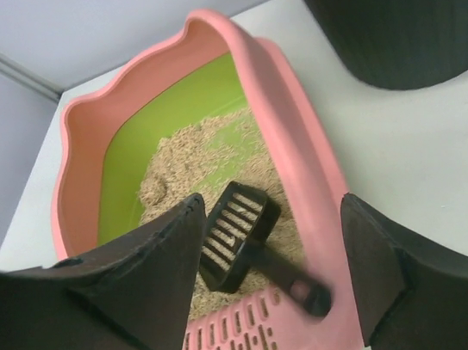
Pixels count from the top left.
**Question:** closer to the fingers: the litter box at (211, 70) or the scoop
Format: JSON
**Answer:** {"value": "scoop"}

